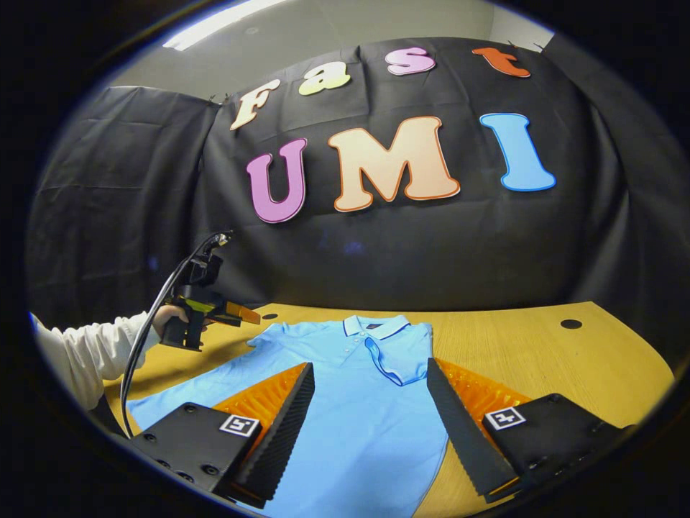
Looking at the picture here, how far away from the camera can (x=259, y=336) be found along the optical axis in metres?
0.537

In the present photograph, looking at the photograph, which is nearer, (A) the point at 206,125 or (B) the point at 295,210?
(B) the point at 295,210

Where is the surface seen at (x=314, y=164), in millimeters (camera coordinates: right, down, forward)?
(-107, -352, 698)

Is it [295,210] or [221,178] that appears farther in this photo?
[221,178]

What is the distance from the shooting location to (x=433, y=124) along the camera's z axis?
0.546 m

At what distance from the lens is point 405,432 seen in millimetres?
197

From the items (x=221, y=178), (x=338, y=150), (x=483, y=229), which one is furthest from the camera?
(x=221, y=178)

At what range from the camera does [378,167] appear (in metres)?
0.626

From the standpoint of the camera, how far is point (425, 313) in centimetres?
60.6

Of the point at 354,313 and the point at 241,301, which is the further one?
the point at 241,301

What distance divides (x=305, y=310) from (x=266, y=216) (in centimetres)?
39.6

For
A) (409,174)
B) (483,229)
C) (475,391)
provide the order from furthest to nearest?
1. (409,174)
2. (483,229)
3. (475,391)

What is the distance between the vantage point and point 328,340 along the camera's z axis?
496mm

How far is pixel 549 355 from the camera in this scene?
9.90 inches

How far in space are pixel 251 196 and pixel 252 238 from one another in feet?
0.609

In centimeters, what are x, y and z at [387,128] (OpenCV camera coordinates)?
(11.8, -46.4, 60.4)

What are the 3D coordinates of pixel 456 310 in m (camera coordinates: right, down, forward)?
(0.319, 0.168, 0.592)

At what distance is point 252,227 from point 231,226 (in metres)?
0.133

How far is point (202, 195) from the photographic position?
928mm

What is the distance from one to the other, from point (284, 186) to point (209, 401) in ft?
2.392

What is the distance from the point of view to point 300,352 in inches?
17.34

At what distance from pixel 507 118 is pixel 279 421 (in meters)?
0.850

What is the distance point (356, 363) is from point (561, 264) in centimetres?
62.6
